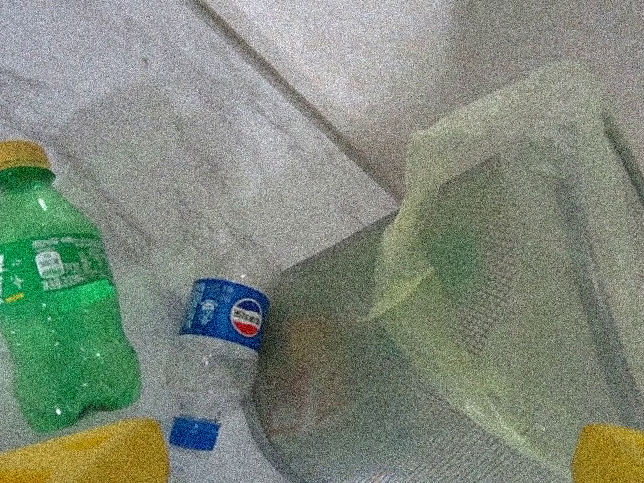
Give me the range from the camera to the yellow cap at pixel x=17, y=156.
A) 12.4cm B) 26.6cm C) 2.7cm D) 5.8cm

B)

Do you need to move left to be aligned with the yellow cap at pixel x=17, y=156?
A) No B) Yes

B)

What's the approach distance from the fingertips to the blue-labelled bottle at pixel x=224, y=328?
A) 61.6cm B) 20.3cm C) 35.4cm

B)

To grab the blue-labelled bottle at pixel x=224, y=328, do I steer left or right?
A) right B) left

B)

